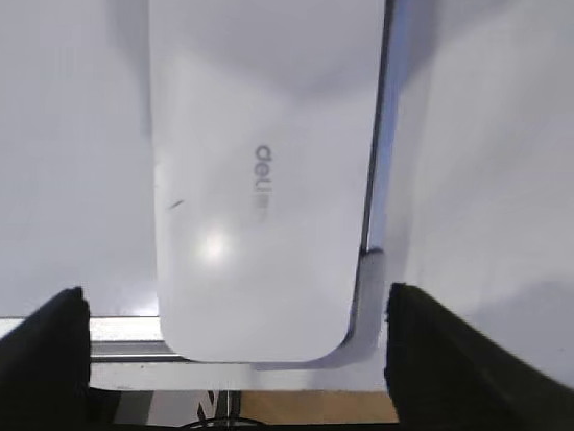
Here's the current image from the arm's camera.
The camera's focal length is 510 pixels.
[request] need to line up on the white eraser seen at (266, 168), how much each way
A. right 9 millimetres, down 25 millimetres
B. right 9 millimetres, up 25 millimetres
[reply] B
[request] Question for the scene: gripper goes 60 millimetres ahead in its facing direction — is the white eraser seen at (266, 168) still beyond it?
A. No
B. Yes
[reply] A
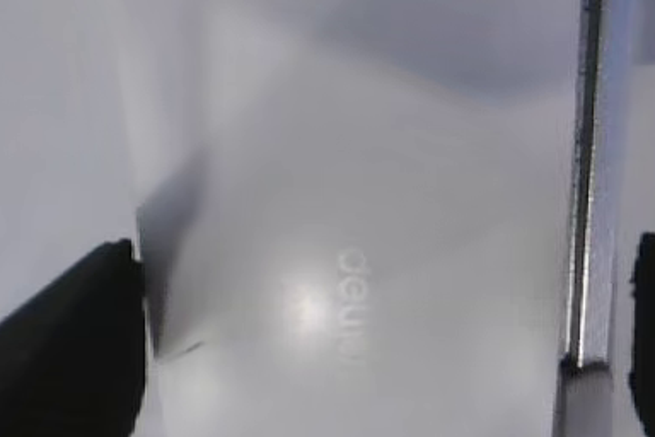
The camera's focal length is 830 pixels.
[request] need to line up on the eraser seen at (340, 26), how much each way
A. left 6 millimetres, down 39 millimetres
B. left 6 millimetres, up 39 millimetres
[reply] B
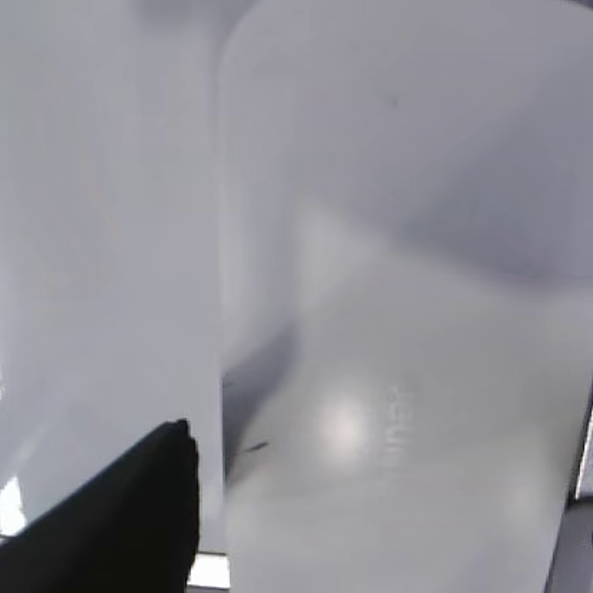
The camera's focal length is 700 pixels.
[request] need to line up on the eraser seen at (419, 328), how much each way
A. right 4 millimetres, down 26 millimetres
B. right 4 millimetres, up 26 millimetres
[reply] B
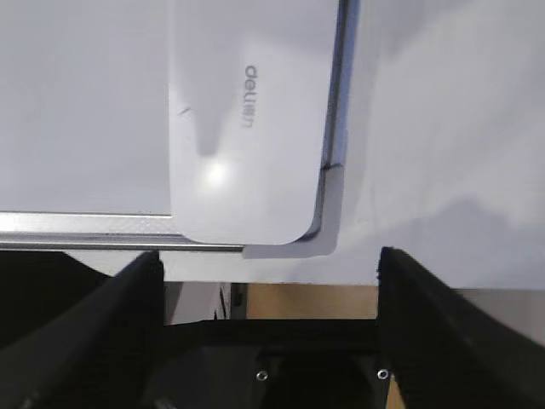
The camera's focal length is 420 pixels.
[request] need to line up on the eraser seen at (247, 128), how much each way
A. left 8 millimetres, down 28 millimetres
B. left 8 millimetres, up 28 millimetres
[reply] B
